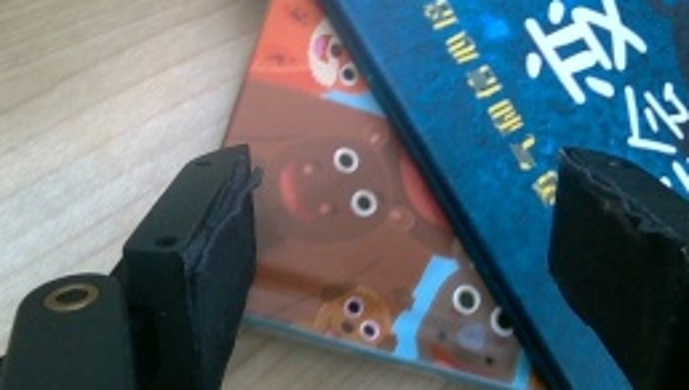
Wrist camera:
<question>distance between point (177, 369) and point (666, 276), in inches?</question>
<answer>Approximately 2.3 in.</answer>
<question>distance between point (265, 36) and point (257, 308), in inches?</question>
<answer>Approximately 2.3 in.</answer>
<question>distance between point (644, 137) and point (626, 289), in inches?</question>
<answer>Approximately 2.9 in.</answer>
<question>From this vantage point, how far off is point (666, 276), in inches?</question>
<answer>Approximately 2.7 in.</answer>
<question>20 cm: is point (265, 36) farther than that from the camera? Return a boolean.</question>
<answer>False</answer>
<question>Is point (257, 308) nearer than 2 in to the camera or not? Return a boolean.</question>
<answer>False</answer>
